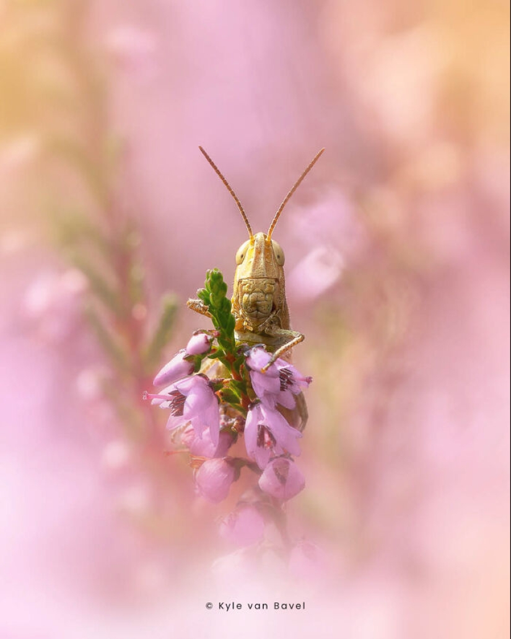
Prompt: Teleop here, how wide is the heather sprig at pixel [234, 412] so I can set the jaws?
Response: Around 10mm across.

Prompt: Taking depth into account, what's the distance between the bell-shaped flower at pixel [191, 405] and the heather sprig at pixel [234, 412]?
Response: 6mm or so.

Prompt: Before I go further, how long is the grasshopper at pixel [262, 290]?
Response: It's about 22mm long.

